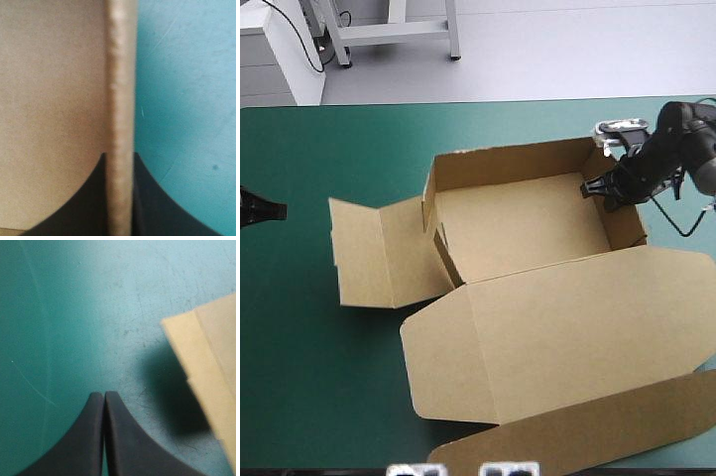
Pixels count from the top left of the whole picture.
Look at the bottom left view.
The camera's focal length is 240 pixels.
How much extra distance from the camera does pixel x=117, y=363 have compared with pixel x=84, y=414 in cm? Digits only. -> 24.0
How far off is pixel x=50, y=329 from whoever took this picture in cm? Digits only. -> 33.5
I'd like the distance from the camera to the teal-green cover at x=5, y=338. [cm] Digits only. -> 33.0
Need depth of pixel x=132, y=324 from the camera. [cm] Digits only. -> 34.4
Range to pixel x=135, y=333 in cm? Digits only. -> 34.2
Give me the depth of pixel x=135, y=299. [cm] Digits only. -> 35.0
